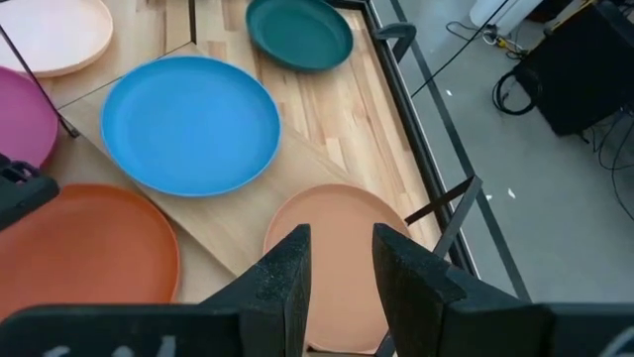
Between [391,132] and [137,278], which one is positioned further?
[391,132]

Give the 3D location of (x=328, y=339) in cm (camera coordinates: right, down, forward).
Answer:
(1.4, 17.1, 34.7)

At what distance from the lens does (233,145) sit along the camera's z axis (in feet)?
1.344

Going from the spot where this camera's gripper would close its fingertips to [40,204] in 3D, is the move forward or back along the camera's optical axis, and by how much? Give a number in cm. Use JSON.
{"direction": "forward", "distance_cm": 13.6}

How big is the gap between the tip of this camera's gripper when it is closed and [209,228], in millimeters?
278

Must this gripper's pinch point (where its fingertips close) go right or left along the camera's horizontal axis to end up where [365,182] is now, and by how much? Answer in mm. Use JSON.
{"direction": "right", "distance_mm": 66}

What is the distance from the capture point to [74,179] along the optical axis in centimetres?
37.6

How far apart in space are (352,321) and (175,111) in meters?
0.332

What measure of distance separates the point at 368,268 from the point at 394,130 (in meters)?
0.267

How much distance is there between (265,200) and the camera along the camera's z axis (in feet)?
1.280

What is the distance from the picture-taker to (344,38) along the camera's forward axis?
0.613 meters

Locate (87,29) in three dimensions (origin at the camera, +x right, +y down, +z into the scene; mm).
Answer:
(-334, -223, 468)

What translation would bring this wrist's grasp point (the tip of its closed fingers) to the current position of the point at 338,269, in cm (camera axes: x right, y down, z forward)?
(1.7, 8.7, 27.8)

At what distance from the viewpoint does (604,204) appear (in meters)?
1.935

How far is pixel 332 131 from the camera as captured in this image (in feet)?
1.709

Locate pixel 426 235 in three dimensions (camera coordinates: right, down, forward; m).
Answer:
(0.169, 0.082, 0.488)

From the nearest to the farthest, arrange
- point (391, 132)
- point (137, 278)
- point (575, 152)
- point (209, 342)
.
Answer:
1. point (209, 342)
2. point (137, 278)
3. point (391, 132)
4. point (575, 152)

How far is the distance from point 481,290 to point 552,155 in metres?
2.433

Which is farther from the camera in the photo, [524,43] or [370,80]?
[524,43]

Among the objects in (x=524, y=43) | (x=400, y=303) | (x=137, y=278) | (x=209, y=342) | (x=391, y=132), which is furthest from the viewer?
(x=524, y=43)

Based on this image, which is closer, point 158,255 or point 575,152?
point 158,255

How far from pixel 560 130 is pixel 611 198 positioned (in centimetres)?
51.2

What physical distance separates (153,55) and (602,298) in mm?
2163

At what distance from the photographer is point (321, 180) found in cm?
42.7

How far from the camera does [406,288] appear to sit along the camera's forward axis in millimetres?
76

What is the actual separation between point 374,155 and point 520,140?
6.188 ft

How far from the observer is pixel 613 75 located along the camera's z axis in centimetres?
177.9
